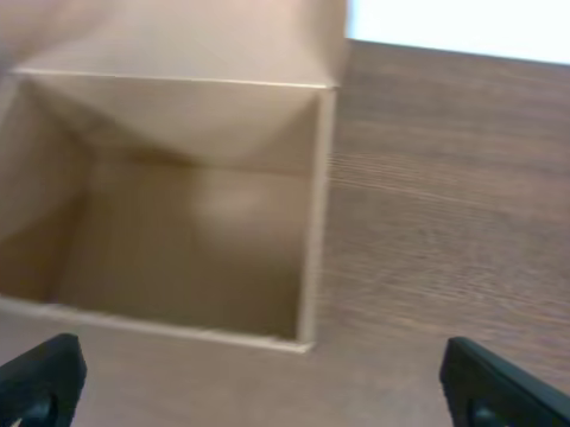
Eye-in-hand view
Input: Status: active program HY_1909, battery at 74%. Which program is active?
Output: The active program is HY_1909.
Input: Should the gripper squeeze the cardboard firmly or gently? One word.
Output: Gently
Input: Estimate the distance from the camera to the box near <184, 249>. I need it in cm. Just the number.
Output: 28.2
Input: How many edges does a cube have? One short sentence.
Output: A cube has 12 edges.
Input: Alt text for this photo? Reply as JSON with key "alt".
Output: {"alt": "An open, empty cardboard box on a brown wood-grain surface, with dark gripper tips at the lower corners."}
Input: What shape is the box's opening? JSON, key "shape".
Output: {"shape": "rectangular"}
